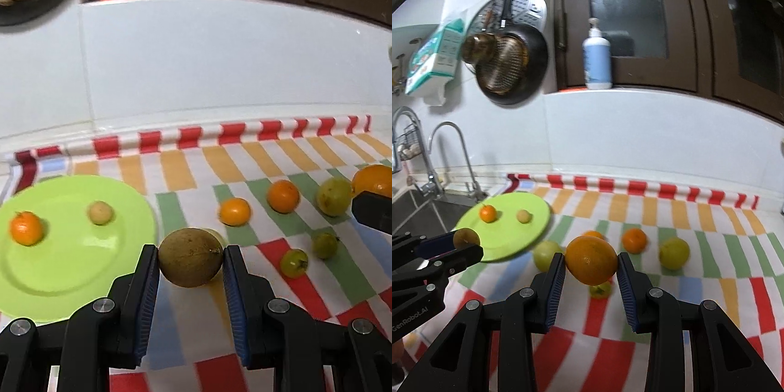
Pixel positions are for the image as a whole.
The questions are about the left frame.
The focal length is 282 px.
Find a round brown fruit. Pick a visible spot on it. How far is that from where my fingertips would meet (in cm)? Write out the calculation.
Where the fingertips would meet: at (190, 255), depth ≈ 13.1 cm
Round brown fruit: at (191, 258), depth ≈ 10.4 cm
Forward = object depth - fingertip depth = 10.4 - 13.1 = -2.7 cm
Right of the fingertips ≈ 0.1 cm
Down from the fingertips ≈ -0.6 cm
Straight-line distance = √(forward² + right² + down²) = √((-2.7)² + 0.1² + (-0.6)²) = 2.8 cm
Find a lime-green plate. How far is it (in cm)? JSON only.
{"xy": [66, 278], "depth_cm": 25.1}
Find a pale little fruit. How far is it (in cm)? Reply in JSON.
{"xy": [100, 213], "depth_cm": 30.5}
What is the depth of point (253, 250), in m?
0.29
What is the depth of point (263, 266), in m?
0.27
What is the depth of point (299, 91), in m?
0.49
